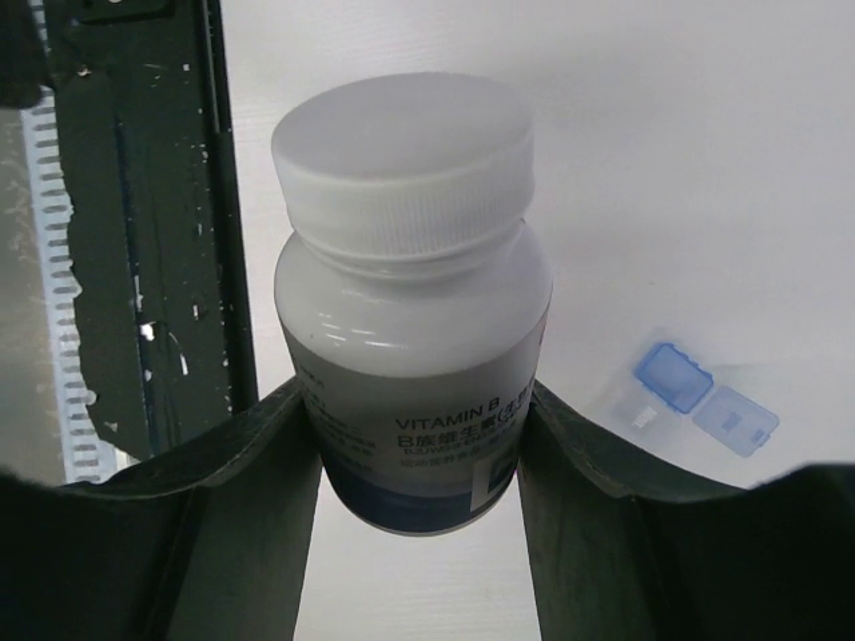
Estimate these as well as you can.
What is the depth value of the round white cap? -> 68 mm
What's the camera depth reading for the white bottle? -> 76 mm
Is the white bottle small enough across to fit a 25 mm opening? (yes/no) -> no
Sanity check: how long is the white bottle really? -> 95 mm
